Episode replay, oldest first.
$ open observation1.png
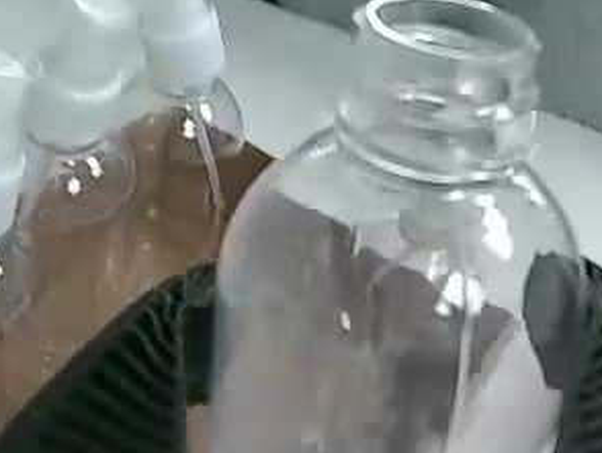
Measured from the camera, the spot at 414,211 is 109mm away.
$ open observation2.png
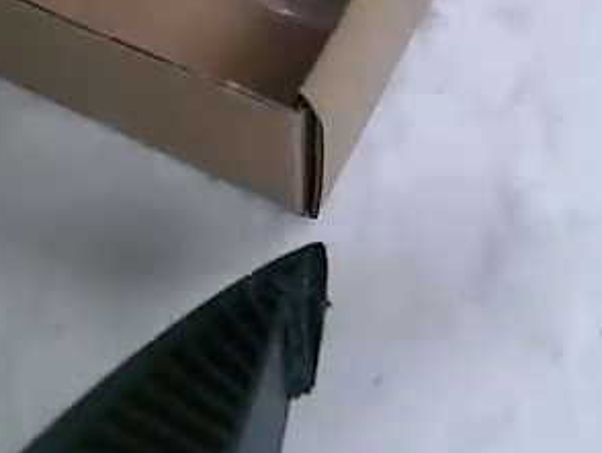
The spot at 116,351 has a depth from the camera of 186mm.
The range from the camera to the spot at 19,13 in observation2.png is 158mm.
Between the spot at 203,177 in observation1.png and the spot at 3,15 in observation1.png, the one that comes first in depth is the spot at 203,177 in observation1.png.
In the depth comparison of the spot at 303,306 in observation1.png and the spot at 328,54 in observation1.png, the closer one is the spot at 303,306 in observation1.png.
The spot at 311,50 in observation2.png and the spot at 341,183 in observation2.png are 31mm apart.
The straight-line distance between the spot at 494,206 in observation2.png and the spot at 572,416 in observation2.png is 45mm.
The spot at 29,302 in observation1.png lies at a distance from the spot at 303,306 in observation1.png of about 144mm.
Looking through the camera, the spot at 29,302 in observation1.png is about 241mm away.
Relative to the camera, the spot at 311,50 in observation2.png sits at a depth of 201mm.
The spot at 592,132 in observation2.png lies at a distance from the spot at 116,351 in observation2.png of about 110mm.
